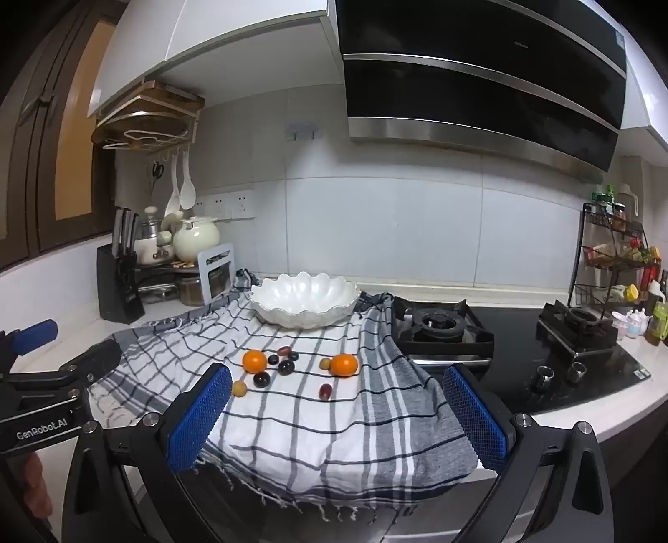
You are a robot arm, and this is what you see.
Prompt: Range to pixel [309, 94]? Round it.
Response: 62 centimeters

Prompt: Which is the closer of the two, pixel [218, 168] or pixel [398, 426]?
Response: pixel [398, 426]

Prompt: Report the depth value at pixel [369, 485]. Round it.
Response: 24 centimeters

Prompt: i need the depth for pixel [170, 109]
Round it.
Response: 46 centimeters

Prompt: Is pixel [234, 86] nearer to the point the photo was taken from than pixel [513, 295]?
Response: yes

